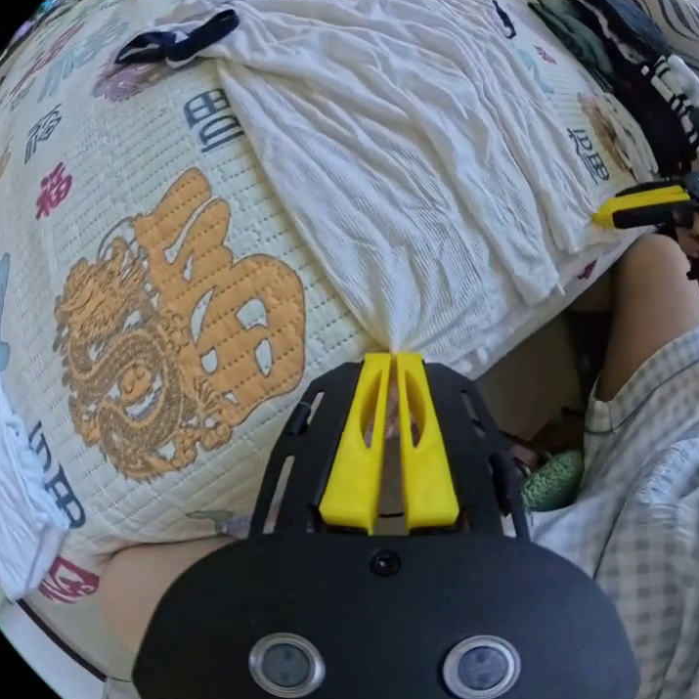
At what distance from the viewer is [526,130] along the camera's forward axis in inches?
6.97

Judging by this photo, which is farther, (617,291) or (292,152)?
(617,291)

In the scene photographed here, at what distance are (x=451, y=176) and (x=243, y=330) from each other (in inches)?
6.65

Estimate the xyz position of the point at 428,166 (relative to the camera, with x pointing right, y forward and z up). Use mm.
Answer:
(50, 158, 126)

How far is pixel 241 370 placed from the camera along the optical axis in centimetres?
14.5

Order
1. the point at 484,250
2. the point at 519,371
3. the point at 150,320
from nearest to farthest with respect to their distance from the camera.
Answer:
the point at 150,320 < the point at 484,250 < the point at 519,371

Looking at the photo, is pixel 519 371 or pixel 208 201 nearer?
pixel 208 201

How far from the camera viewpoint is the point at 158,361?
137 millimetres

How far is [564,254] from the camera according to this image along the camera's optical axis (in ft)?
0.624

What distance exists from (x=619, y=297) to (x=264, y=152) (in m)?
0.446

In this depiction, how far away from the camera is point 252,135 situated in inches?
5.53

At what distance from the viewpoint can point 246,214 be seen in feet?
0.471

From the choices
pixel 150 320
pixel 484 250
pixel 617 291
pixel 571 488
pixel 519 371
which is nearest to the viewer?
pixel 150 320

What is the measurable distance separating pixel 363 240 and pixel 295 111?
108mm

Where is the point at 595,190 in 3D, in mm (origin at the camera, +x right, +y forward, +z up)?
(274, 197, 187)

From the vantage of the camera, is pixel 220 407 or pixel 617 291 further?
pixel 617 291

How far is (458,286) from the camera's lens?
0.538 feet

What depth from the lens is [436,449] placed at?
0.240 feet

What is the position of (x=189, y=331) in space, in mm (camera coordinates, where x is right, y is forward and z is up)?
(-90, 140, 9)

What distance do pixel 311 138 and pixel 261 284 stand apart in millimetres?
102

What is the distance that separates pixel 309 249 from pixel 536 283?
0.165 meters

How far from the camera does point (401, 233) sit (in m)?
0.156

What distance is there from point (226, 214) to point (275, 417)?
0.119m
